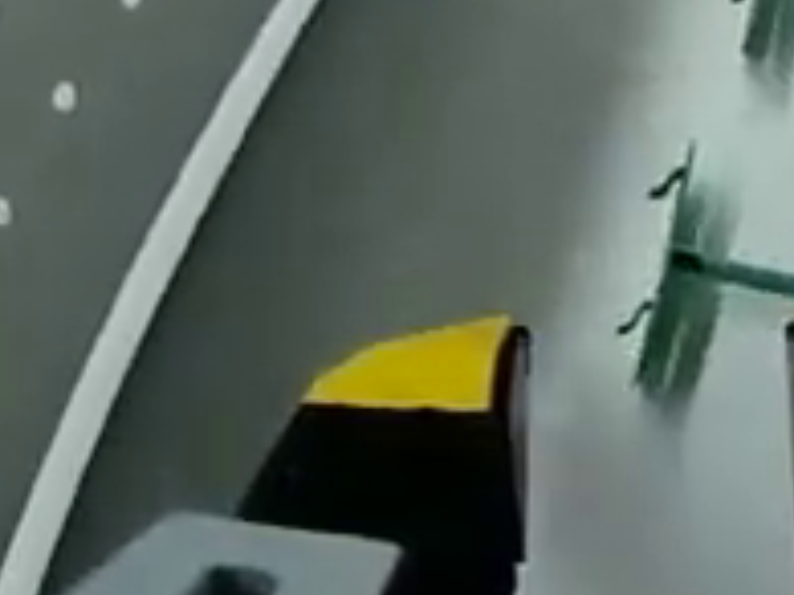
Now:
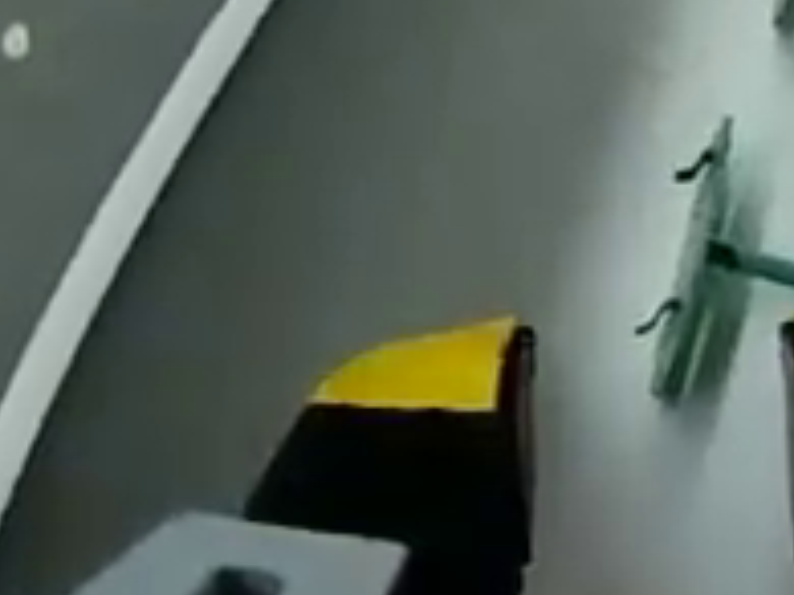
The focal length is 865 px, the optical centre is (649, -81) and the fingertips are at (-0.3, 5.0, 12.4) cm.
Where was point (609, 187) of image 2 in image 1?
[598, 199]
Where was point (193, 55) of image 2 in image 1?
[221, 104]
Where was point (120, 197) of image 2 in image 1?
[162, 235]
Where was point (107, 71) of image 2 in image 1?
[147, 121]
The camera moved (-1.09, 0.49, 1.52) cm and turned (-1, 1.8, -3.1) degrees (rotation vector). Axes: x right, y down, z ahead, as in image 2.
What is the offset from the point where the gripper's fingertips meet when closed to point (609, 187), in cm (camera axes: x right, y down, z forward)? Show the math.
Same point in image 1: (598, 199)
Lens distortion: small
Without the rotation = (598, 199) rotated by (1, -1.8, 3.1) degrees = (556, 179)
Shift in x = 556 - 609 = -53 px
Pixels from centre = 556 - 649 = -93 px
Depth = (focal length × move right - pixels from centre × move ahead) / shift = (865 × (-1.09) - (-93) × 1.52) / (-53) = (-942.85 - (-141.36)) / (-53) = -801.49 / (-53) = 15.1 cm
Right of the camera ≈ -0.7 cm
Down from the camera ≈ 4.9 cm
From the fingertips = (right, down, depth) - fingertips = (-0.7, 4.9, 15.1) - (-0.3, 5.0, 12.4) = (-0.4, -0.1, 2.7) cm
Between the fingers? no
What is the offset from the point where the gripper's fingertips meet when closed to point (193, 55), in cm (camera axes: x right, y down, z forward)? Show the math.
Same point in image 1: (221, 104)
Lens distortion: too large to triangulate
Estimated depth ≈ 16.0 cm
Right of the camera ≈ -9.5 cm
Down from the camera ≈ 2.8 cm
From the fingertips = (right, down, depth) - fingertips = (-9.5, 2.8, 16.0) - (-0.3, 5.0, 12.4) = (-9.2, -2.2, 3.6) cm
Between the fingers? no
